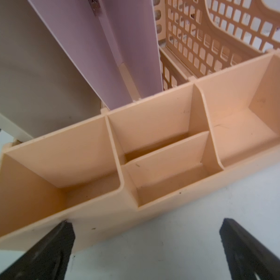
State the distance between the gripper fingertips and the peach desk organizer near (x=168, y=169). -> about 2.8 inches
